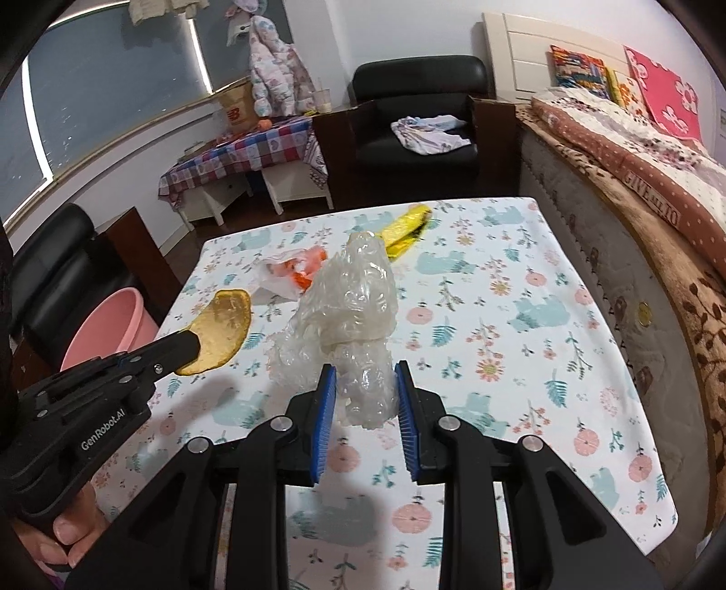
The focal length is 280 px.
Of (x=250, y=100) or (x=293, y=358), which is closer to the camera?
(x=293, y=358)

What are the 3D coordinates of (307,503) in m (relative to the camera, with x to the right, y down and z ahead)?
(-0.038, 0.135, 0.146)

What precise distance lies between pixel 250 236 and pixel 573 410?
0.450 metres

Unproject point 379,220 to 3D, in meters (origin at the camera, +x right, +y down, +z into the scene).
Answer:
(0.020, -0.105, 0.363)

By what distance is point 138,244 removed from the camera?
0.866 metres

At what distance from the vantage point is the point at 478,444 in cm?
6.5

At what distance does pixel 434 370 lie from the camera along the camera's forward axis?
0.674 feet

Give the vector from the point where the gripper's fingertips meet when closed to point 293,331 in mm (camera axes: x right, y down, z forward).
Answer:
(-35, -21, 1)

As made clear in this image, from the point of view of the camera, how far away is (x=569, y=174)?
0.545 m

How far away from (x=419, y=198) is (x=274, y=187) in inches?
33.35

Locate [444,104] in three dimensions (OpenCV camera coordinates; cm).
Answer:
(44.2, -107.8, 122.5)

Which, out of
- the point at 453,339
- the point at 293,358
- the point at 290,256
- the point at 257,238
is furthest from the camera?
the point at 257,238

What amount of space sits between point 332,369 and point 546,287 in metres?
0.235

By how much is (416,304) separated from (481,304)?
0.061 metres

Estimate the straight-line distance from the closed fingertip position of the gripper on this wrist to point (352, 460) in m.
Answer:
0.081

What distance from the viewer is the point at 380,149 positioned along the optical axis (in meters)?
1.118

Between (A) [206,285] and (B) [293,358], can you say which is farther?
(A) [206,285]

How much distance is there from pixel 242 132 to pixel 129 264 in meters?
1.150

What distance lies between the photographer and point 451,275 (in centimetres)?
27.5

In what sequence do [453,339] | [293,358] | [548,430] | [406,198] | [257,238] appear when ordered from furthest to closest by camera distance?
[406,198] → [257,238] → [453,339] → [548,430] → [293,358]

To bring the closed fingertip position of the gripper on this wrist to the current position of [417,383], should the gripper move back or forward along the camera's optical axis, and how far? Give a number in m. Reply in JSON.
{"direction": "forward", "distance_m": 0.072}

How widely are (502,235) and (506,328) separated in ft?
0.466

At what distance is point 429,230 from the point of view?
1.101 feet

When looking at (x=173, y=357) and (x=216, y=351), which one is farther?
(x=216, y=351)

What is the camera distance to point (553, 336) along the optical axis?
0.198 meters

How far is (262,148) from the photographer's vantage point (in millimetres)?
1264

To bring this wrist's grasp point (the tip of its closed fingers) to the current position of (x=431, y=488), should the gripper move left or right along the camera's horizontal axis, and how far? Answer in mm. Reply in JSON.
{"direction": "right", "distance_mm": 41}
